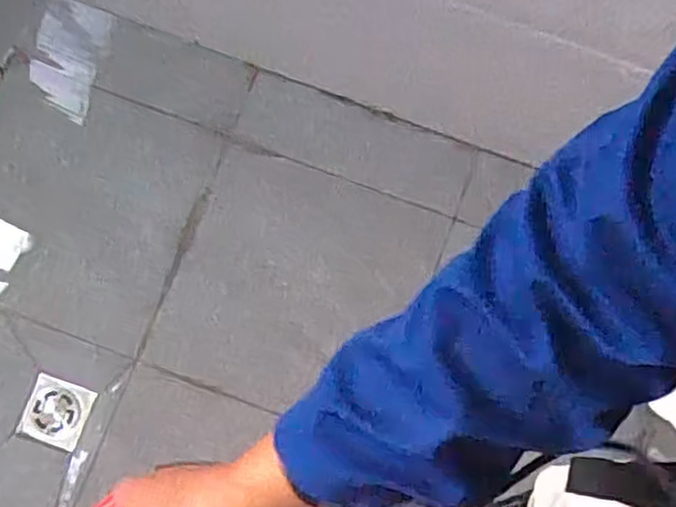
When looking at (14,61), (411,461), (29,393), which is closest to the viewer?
(411,461)

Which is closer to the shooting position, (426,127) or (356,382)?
(356,382)

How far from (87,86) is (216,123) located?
243 mm

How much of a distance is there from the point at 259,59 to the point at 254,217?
28.2cm

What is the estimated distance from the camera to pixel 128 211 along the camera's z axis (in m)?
1.171

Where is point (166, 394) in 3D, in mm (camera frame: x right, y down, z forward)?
(-272, 224, 1134)

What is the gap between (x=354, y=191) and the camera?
3.936 ft

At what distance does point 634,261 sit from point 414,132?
0.977 m

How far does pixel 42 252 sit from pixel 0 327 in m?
0.137

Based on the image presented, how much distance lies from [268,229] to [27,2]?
0.560m

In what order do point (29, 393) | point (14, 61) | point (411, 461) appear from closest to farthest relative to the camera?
point (411, 461), point (29, 393), point (14, 61)

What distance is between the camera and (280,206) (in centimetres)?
119.0

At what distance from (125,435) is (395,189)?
587 mm

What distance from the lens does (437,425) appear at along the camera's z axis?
0.316m

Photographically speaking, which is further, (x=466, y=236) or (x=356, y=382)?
(x=466, y=236)

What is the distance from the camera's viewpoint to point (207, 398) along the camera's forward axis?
113.8 centimetres

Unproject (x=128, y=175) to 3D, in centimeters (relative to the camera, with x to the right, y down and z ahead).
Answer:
(-33.9, -12.6, 117.3)

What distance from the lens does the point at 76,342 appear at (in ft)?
3.800

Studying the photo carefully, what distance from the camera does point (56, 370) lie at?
3.752ft

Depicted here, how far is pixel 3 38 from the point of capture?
1.278 m

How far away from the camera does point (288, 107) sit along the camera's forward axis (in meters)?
1.210

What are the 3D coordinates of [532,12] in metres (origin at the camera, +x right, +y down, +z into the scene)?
(0.211, -0.260, 0.792)
